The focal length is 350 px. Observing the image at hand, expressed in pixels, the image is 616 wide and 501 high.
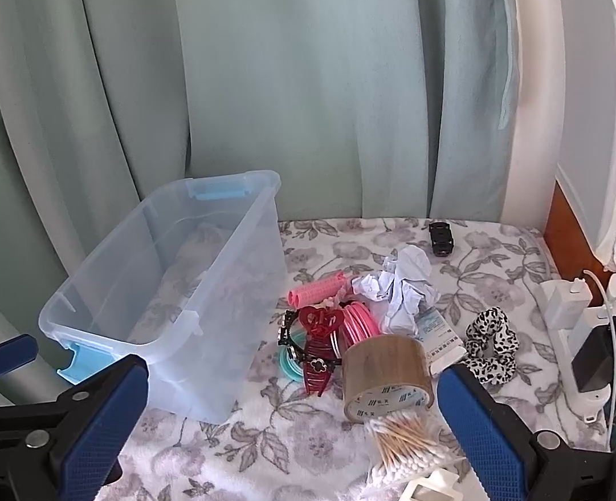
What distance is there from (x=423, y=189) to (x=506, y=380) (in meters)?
0.312

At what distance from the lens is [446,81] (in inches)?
15.44

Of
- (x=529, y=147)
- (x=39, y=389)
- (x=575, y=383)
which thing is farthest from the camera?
(x=529, y=147)

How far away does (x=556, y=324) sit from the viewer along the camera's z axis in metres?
0.316

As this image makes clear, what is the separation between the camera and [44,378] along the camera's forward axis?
35.2 cm

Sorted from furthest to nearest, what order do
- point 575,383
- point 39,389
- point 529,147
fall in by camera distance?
point 529,147
point 39,389
point 575,383

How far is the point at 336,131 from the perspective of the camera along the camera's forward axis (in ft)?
1.629

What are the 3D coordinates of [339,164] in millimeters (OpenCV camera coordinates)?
(50, -135, 533)

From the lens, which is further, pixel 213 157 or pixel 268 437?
pixel 213 157

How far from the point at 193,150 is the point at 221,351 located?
13.82 inches

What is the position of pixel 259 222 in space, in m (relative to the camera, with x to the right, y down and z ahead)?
(-0.055, -0.031, 0.394)

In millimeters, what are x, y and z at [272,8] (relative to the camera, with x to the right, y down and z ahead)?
(-41, -311, 370)

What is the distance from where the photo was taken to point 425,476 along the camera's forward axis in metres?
0.245

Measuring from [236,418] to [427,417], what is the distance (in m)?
0.204

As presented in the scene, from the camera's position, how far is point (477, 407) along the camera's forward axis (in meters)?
0.085

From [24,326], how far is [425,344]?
0.566m

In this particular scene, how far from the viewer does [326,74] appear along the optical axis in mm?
436

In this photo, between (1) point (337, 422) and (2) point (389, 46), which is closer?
(1) point (337, 422)

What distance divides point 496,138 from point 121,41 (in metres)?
0.569

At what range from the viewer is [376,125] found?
45.7 cm

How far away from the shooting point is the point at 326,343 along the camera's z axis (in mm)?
361

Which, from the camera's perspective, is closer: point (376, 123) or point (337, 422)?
point (337, 422)

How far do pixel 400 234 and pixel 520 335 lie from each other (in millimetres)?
261
